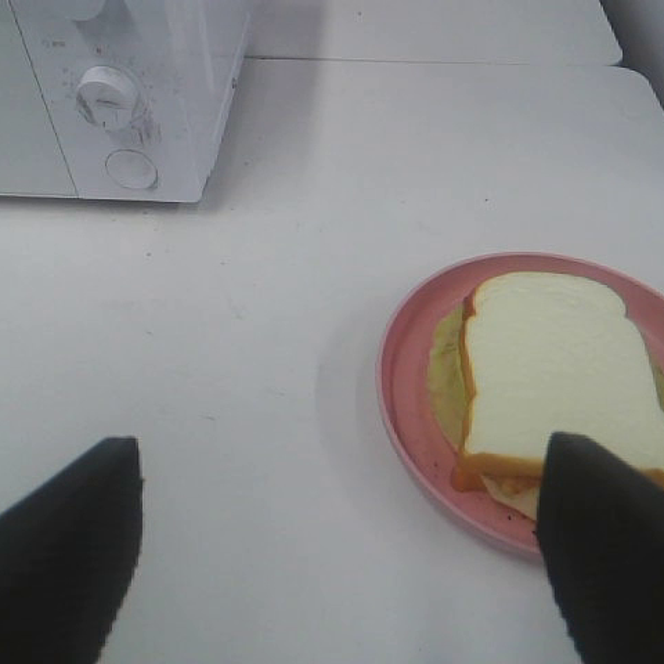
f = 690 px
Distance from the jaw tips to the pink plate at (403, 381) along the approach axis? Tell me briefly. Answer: About 27 centimetres, forward only.
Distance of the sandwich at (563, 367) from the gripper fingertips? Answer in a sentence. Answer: The sandwich at (563, 367) is 29 centimetres away.
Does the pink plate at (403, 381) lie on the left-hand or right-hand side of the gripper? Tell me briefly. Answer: The pink plate at (403, 381)? right.
